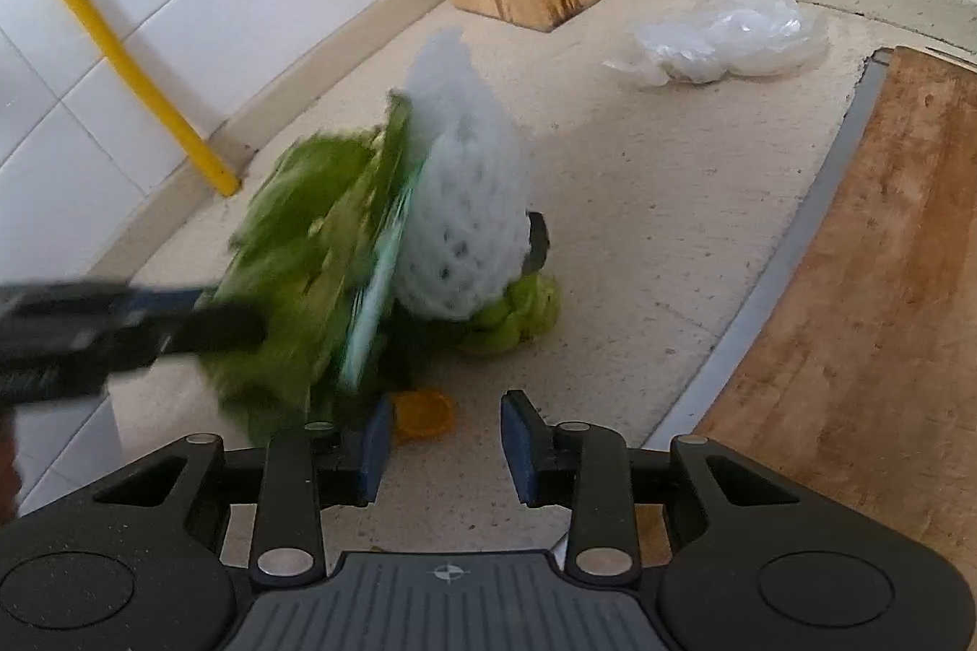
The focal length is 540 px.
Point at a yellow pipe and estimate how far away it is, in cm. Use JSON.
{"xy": [89, 7], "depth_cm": 33.5}
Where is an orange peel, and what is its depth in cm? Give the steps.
Pixel: (424, 411)
Edges: (419, 387), (428, 439)
Size in the image = sqrt((428 - 419)^2 + (439 - 387)^2) = 53 px
Real size ≈ 2.2 cm
Depth = focal length * real size / size in the image = 540 * 2.2 / 53 = 22.4 cm
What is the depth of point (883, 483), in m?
0.114
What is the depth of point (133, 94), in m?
0.424
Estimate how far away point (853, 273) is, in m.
0.158
